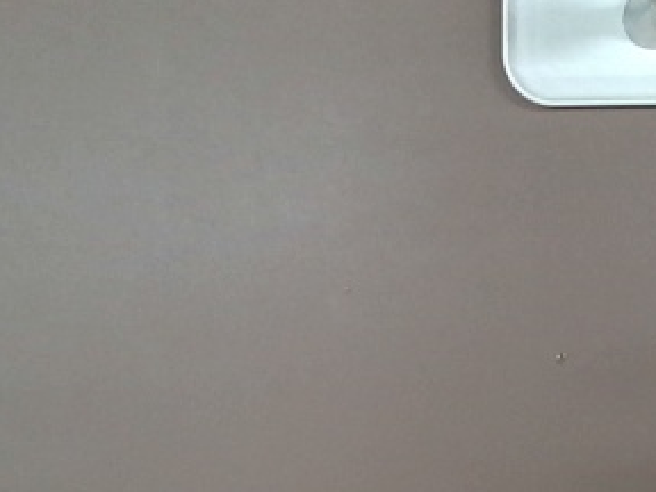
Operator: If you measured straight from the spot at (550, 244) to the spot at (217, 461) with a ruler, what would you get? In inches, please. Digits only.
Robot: 11.2
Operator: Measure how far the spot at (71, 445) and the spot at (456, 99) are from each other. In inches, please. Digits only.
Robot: 14.7
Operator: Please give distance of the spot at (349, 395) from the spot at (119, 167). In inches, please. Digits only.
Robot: 9.0
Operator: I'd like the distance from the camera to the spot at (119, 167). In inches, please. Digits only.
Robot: 26.0
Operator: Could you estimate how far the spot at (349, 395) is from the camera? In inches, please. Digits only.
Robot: 24.7
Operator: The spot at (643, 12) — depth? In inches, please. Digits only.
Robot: 23.2
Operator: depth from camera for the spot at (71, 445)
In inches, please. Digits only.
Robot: 26.2
